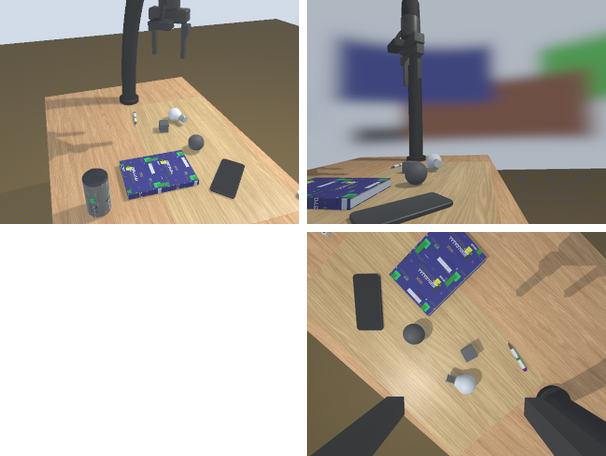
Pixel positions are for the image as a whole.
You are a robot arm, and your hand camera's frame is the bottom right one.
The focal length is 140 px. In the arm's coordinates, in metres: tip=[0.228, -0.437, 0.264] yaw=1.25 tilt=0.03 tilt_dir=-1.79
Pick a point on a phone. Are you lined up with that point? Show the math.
Phone: at (368, 301)
Where the gripper would land: (467, 356)
Gap right in the image ≈ -0.282 m
Gap up in the image ≈ 0.148 m
Image right, in the arm's axes = (cos(yaw), sin(yaw)) = (cos(1.25), sin(1.25)) = (0.315, 0.949)
Image up, in the arm's axes = (-sin(yaw), cos(yaw)) = (-0.949, 0.315)
Move = gap right × image right + gap up × image up = -0.282 × (0.315, 0.949) + 0.148 × (-0.949, 0.315) = (-0.229, -0.221) m
Target = tip + move = (0.228, -0.437) + (-0.229, -0.221) = (-0.001, -0.658) m
Length of the move = √((-0.229)² + (-0.221)²) = 0.318 m
Lined up (within 0.02 m)? 0.318 ≥ 0.02, so no
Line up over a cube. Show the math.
Cube: at (469, 353)
Where the gripper would land: (467, 356)
Gap right in the image ≈ 0.004 m
Gap up in the image ≈ 0.008 m
Image right, in the arm's axes = (cos(yaw), sin(yaw)) = (cos(1.25), sin(1.25)) = (0.315, 0.949)
Image up, in the arm's axes = (-sin(yaw), cos(yaw)) = (-0.949, 0.315)
Move = gap right × image right + gap up × image up = 0.004 × (0.315, 0.949) + 0.008 × (-0.949, 0.315) = (-0.006, 0.006) m
Target = tip + move = (0.228, -0.437) + (-0.006, 0.006) = (0.222, -0.431) m
Length of the move = √((-0.006)² + 0.006²) = 0.008 m
Lined up before moving (within 0.02 m)? 0.008 < 0.02, so yes
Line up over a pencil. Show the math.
Pencil: at (517, 357)
Where the gripper would land: (467, 356)
Gap right in the image ≈ 0.143 m
Gap up in the image ≈ -0.007 m
Image right, in the arm's axes = (cos(yaw), sin(yaw)) = (cos(1.25), sin(1.25)) = (0.315, 0.949)
Image up, in the arm's axes = (-sin(yaw), cos(yaw)) = (-0.949, 0.315)
Move = gap right × image right + gap up × image up = 0.143 × (0.315, 0.949) + (-0.007) × (-0.949, 0.315) = (0.052, 0.134) m
Target = tip + move = (0.228, -0.437) + (0.052, 0.134) = (0.280, -0.303) m
Length of the move = √(0.052² + 0.134²) = 0.144 m
Lined up before moving (within 0.02 m)? 0.144 ≥ 0.02, so no
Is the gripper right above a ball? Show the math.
Ball: at (414, 333)
Where the gripper would land: (467, 356)
Gap right in the image ≈ -0.135 m
Gap up in the image ≈ 0.058 m
Image right, in the arm's axes = (cos(yaw), sin(yaw)) = (cos(1.25), sin(1.25)) = (0.315, 0.949)
Image up, in the arm's axes = (-sin(yaw), cos(yaw)) = (-0.949, 0.315)
Move = gap right × image right + gap up × image up = -0.135 × (0.315, 0.949) + 0.058 × (-0.949, 0.315) = (-0.098, -0.110) m
Target = tip + move = (0.228, -0.437) + (-0.098, -0.110) = (0.130, -0.547) m
Length of the move = √((-0.098)² + (-0.110)²) = 0.147 m
Lined up (within 0.02 m)? 0.147 ≥ 0.02, so no
